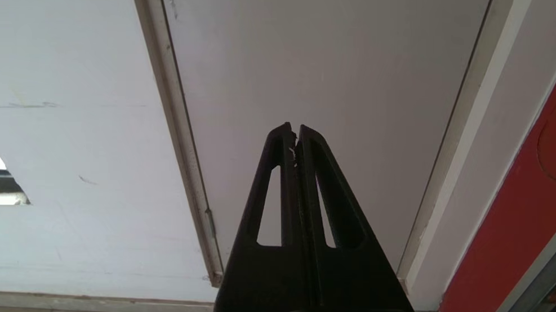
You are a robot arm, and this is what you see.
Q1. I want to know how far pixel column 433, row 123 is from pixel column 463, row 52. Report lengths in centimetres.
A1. ~14.7 centimetres

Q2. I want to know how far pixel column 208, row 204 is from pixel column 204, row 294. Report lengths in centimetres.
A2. ~39.2 centimetres

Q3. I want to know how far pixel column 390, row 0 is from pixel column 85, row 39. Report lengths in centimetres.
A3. ~49.4 centimetres

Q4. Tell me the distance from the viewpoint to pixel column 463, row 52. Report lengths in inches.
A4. ~24.2 inches

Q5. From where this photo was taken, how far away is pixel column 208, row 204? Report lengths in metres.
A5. ~0.897 metres

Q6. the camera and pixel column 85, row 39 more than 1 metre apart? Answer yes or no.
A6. No

